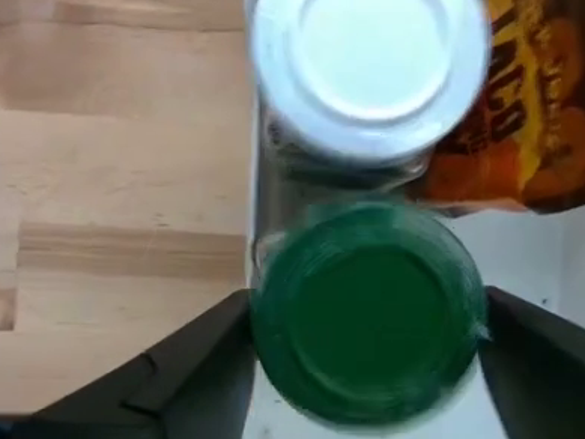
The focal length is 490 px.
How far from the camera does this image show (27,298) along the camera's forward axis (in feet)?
0.665

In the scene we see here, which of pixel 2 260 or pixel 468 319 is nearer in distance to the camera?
pixel 468 319

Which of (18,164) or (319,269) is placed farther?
(18,164)

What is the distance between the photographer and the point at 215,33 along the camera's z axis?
20.2cm

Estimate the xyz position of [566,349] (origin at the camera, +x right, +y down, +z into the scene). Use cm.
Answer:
(4.4, 2.1, 7.5)

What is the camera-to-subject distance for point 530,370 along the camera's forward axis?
8.5 cm

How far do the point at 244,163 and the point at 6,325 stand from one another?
11.5 centimetres

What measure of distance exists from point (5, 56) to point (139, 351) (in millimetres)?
128

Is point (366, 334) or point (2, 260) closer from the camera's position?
point (366, 334)

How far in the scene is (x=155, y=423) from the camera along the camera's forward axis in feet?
0.192

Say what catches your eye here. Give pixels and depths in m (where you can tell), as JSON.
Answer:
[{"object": "white-lidded jar", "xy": [367, 47], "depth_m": 0.090}, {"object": "orange packet", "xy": [546, 99]}, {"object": "green-lidded jar", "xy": [367, 313], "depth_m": 0.088}]

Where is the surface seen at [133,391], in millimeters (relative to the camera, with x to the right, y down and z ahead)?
(-21, 22, 65)

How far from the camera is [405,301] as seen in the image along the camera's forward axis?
0.088 m

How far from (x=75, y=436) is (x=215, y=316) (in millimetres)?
47

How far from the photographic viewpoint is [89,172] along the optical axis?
20.3cm

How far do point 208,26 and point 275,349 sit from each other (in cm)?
15.4

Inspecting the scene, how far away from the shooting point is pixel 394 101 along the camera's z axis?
3.53 inches

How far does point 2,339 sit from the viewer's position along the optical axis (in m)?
0.203
